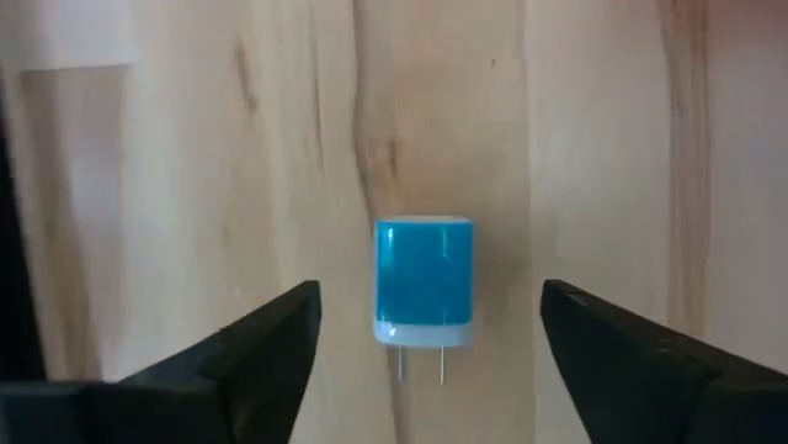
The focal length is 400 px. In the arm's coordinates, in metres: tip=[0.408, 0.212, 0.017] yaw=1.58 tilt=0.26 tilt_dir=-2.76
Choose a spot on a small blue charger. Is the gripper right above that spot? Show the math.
Small blue charger: at (422, 280)
Going straight down, the gripper lands at: (434, 295)
Error right in the image ≈ -0.003 m
Error up in the image ≈ 0.005 m
Image right, in the arm's axes = (cos(yaw), sin(yaw)) = (cos(1.58), sin(1.58)) = (-0.009, 1.000)
Image up, in the arm's axes = (-sin(yaw), cos(yaw)) = (-1.000, -0.009)
Move = error right * image right + error up * image up = -0.003 * (-0.009, 1.000) + 0.005 * (-1.000, -0.009) = (-0.005, -0.003) m
Goal = tip + move = (0.408, 0.212) + (-0.005, -0.003) = (0.403, 0.209) m
Distance to move = sqrt((-0.005)^2 + (-0.003)^2) = 0.006 m
Lined up (within 0.02 m)? 0.006 < 0.02, so yes
